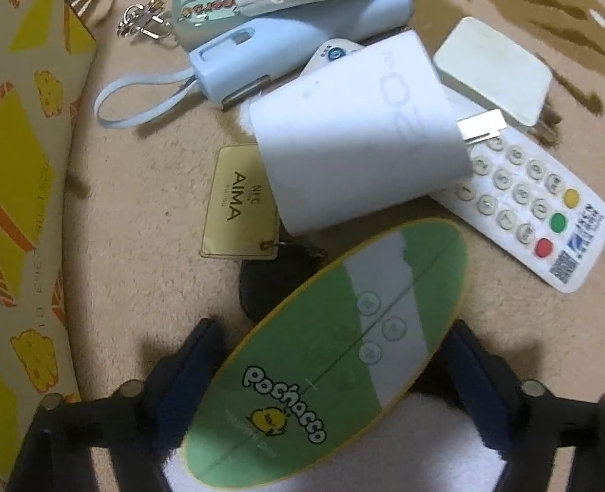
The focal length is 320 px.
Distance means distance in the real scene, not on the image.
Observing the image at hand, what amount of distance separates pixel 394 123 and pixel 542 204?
0.212ft

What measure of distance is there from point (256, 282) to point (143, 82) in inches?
3.53

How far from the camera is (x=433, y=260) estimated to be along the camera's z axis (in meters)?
0.10

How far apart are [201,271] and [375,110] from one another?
0.279ft

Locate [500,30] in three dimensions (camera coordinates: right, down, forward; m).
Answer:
(0.110, -0.123, 0.123)

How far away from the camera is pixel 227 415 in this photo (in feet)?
0.30

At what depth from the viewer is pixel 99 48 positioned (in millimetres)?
146

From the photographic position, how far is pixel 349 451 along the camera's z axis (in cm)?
10.1

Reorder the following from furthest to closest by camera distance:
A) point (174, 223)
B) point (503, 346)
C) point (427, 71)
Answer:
1. point (174, 223)
2. point (503, 346)
3. point (427, 71)

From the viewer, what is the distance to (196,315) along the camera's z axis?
0.12 metres

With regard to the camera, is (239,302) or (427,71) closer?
(427,71)

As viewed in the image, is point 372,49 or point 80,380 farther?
point 80,380

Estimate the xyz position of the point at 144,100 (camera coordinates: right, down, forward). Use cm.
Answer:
(-8.1, -7.1, 13.3)

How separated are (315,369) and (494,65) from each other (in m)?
0.14

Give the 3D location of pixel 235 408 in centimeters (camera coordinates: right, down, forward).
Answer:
(-2.2, 5.2, 9.1)

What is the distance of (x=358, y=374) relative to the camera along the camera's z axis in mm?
90

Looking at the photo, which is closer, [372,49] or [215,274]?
[372,49]

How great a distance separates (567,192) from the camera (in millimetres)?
87

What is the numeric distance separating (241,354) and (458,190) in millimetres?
93

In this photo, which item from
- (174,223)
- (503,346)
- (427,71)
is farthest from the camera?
(174,223)

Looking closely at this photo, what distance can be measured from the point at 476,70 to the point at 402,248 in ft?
0.26

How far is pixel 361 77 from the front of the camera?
84 mm

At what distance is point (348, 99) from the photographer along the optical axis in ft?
0.28
